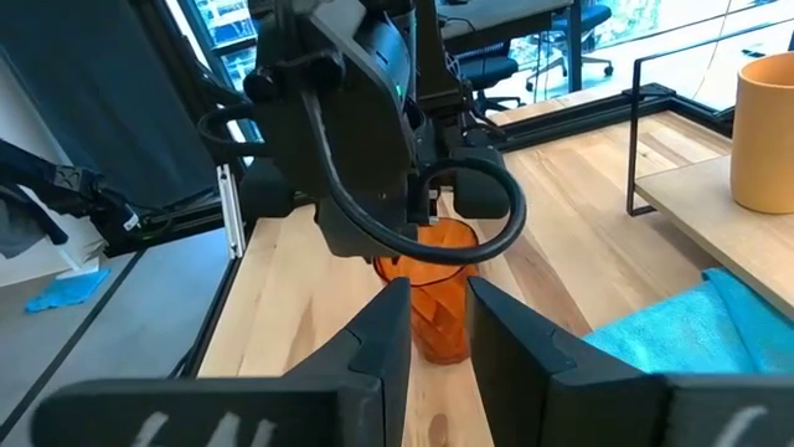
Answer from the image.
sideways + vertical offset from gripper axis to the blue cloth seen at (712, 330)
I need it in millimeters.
right: 234 millimetres, down: 135 millimetres
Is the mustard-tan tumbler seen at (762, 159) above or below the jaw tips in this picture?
above
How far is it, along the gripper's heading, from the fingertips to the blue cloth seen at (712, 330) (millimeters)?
173 millimetres
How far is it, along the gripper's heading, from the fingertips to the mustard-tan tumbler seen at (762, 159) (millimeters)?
246 millimetres
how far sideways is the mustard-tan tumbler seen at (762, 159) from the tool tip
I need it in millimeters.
right: 296 millimetres
